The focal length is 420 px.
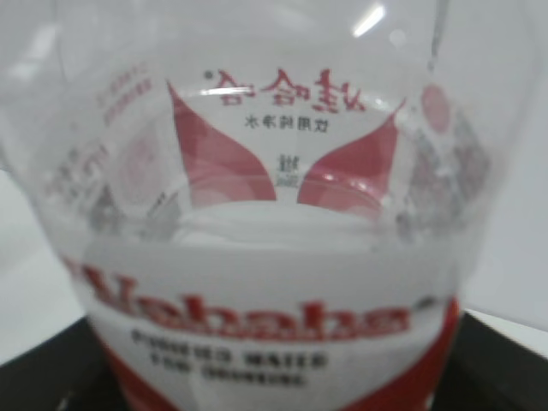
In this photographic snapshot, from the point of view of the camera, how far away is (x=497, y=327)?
14.35 inches

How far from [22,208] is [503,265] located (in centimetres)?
52.1

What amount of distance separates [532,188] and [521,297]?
10.0 centimetres

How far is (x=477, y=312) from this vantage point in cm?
38.0

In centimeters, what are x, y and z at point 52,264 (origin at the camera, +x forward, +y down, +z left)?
(41.3, 7.2, 21.8)

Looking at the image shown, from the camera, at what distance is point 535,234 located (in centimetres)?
34.4

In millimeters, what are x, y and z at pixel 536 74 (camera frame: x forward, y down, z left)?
(305, -84, -187)

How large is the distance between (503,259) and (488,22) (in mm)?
193

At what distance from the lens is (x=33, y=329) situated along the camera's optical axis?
33.6 cm

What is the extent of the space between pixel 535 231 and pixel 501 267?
0.138 feet

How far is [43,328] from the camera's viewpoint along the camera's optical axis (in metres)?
0.34

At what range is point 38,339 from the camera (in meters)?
0.33

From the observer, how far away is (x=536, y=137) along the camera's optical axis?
319 millimetres

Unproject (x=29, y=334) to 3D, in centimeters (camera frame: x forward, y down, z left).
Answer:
(33.1, 11.3, 19.3)

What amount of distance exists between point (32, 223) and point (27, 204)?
5.4 cm

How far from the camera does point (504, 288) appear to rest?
0.37 metres

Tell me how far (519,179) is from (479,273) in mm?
92

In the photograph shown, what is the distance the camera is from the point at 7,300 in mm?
365
